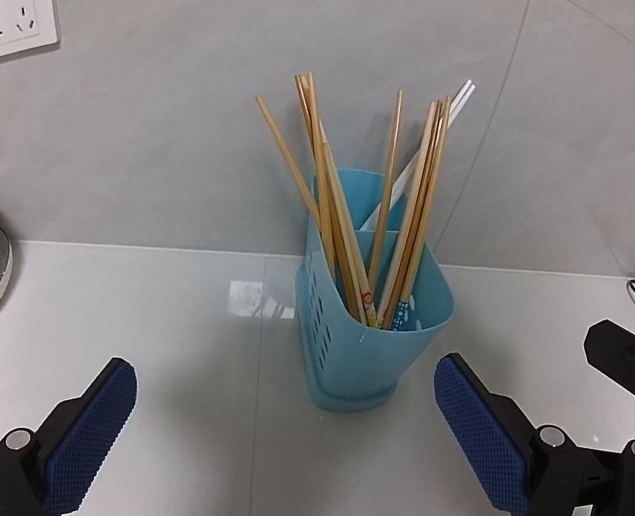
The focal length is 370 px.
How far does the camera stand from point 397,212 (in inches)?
11.93

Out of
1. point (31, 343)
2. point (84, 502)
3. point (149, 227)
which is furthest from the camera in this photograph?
point (149, 227)

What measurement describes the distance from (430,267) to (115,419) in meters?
0.229

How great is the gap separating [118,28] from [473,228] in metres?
0.402

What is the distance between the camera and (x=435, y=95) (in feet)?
0.931

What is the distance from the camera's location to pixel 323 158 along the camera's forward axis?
242 millimetres

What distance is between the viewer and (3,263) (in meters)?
0.300

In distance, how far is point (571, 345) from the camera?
38.3 cm

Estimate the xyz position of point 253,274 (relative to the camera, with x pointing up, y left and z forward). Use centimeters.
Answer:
(-1.8, 6.7, 38.6)

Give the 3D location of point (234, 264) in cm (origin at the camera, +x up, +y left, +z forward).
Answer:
(-0.7, 8.8, 39.1)

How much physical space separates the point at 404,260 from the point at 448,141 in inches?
5.10

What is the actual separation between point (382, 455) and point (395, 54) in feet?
1.059

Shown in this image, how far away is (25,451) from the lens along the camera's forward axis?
5.1 cm

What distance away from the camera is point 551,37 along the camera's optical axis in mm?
236

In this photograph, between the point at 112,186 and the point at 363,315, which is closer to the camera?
the point at 363,315

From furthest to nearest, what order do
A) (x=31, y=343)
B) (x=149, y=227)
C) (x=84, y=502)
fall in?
(x=149, y=227) → (x=31, y=343) → (x=84, y=502)

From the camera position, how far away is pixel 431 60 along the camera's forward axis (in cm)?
26.1

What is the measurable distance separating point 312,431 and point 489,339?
0.722ft

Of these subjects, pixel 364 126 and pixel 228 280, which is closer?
pixel 364 126

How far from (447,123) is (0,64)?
389mm

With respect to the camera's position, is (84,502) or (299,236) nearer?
(84,502)

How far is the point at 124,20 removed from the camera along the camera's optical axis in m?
0.214

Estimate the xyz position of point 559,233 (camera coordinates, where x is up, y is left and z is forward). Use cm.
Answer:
(3.2, -31.7, 41.1)
